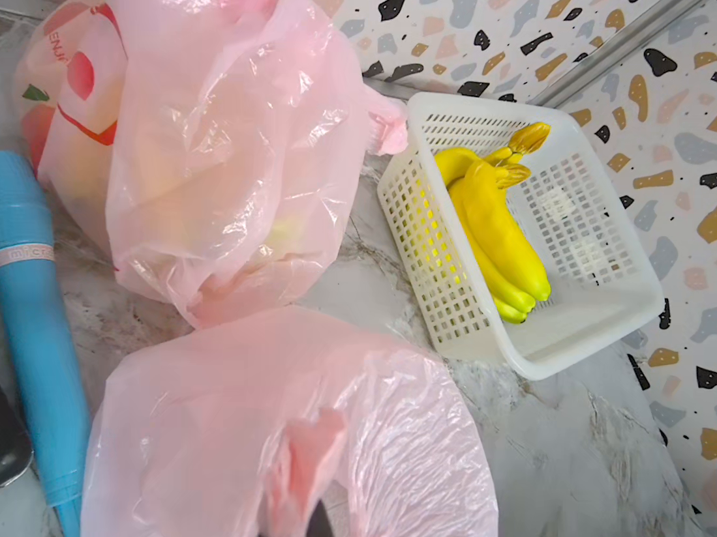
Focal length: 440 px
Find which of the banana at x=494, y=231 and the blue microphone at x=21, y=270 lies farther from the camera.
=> the banana
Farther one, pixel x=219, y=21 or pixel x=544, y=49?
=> pixel x=544, y=49
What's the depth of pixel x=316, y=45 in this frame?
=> 252 mm
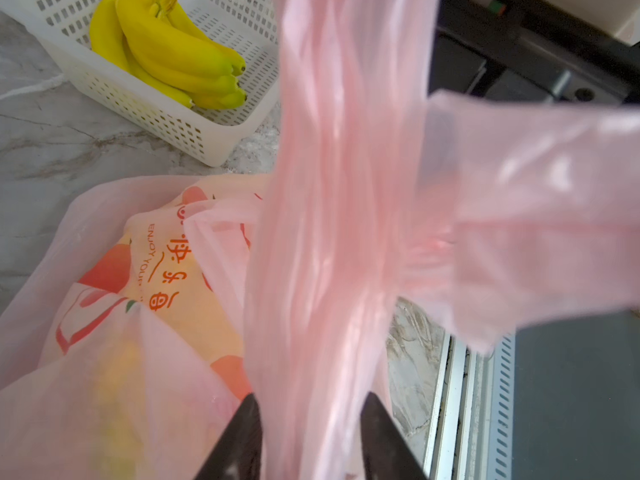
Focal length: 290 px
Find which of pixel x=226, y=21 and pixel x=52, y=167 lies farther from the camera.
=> pixel x=226, y=21
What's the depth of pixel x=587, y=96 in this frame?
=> 106 mm
